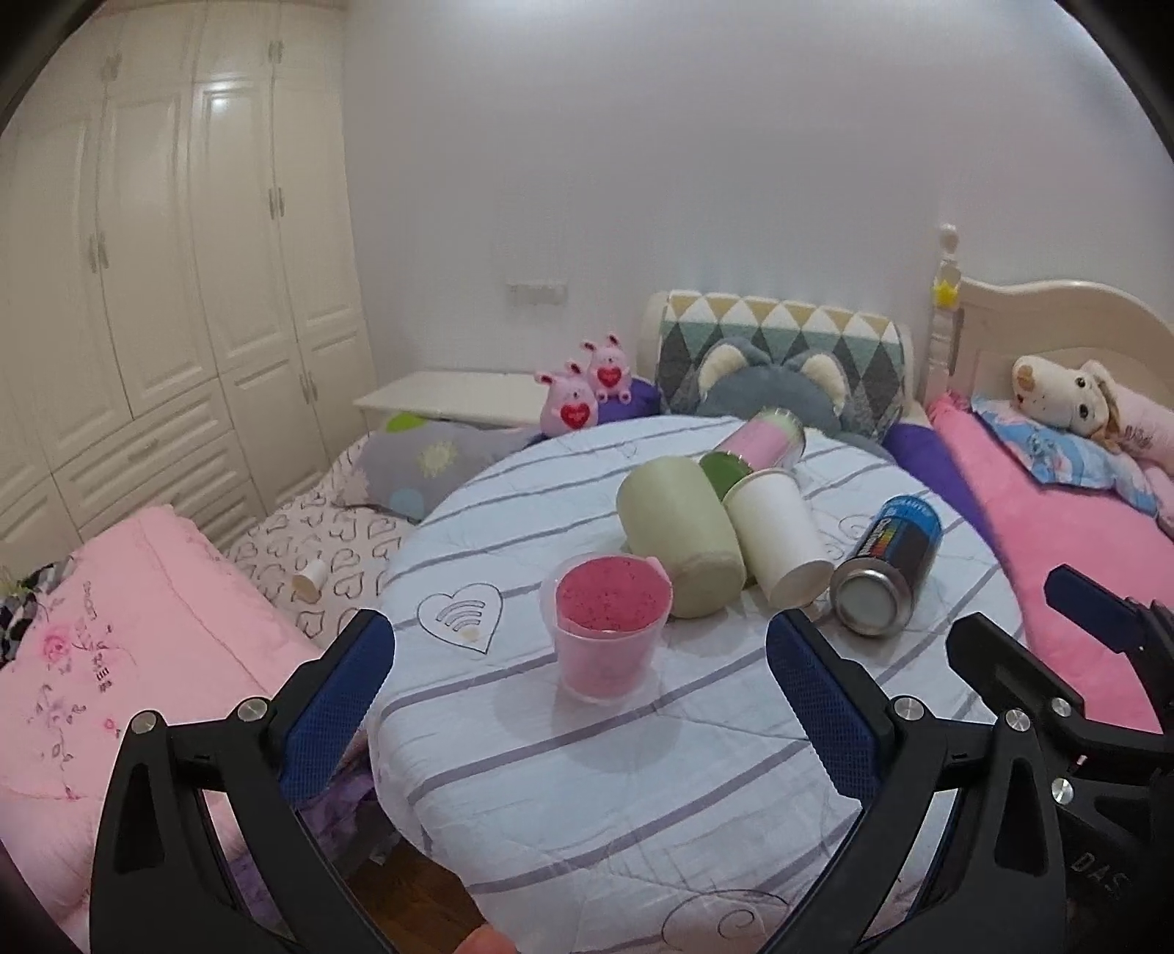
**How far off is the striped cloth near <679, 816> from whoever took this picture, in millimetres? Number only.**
175

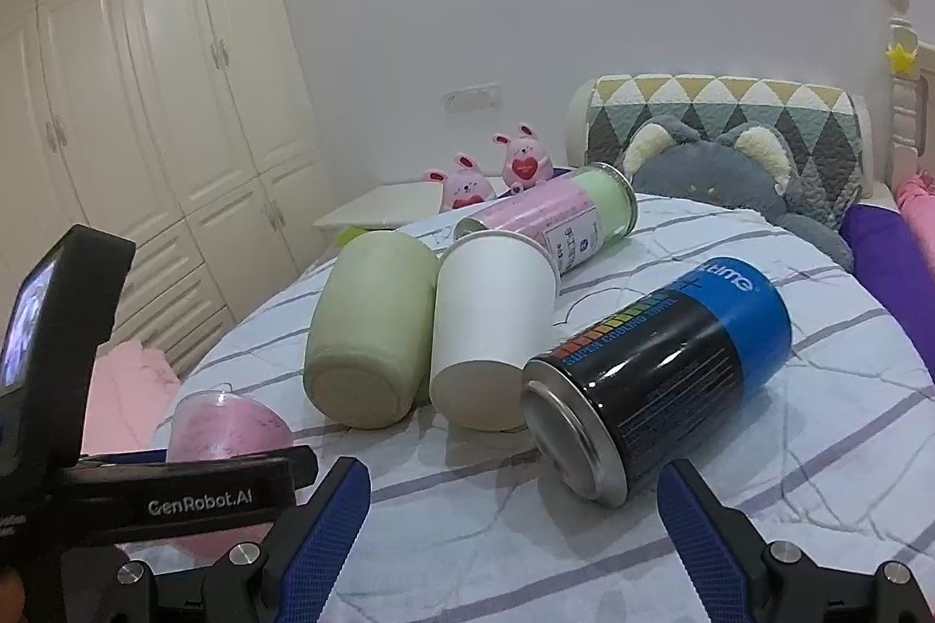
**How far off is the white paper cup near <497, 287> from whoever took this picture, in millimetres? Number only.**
212

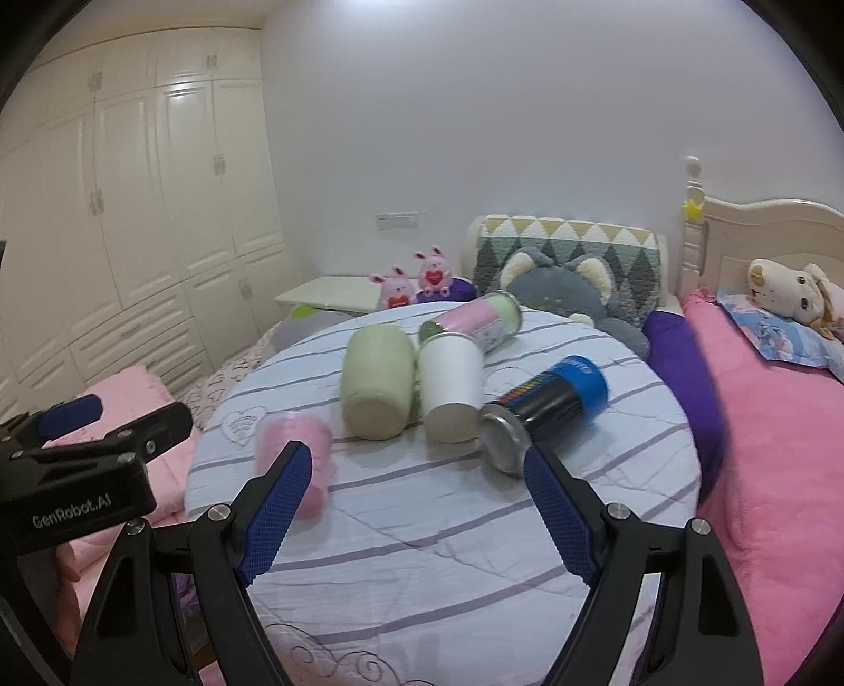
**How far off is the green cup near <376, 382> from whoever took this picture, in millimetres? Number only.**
286

